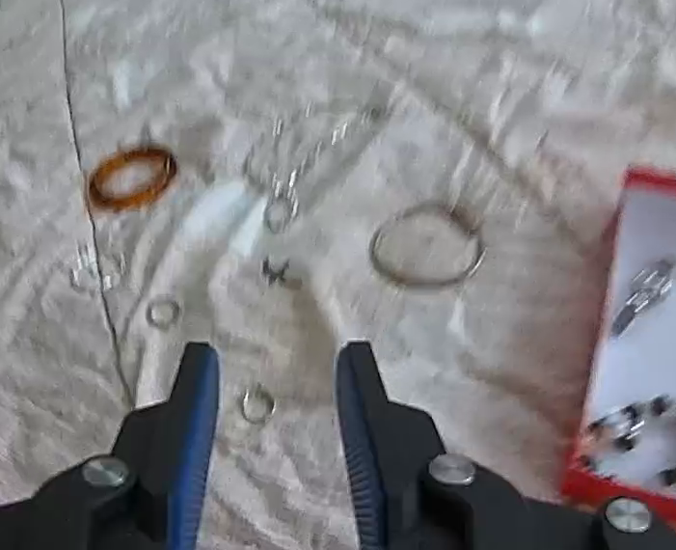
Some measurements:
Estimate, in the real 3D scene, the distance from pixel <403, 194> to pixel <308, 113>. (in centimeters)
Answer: Roughly 13.0 cm in a straight line.
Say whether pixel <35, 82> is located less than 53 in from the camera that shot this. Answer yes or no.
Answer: yes
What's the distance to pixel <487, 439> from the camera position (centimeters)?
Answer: Pixel <487, 439> sits about 28.6 cm away.
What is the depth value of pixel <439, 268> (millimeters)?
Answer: Approximately 357 mm.
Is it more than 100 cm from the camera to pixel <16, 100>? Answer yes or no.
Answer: no
